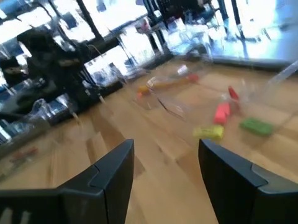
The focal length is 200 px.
- Say how far the tool tip is from the erasers at (220, 113).
- 28.5 centimeters
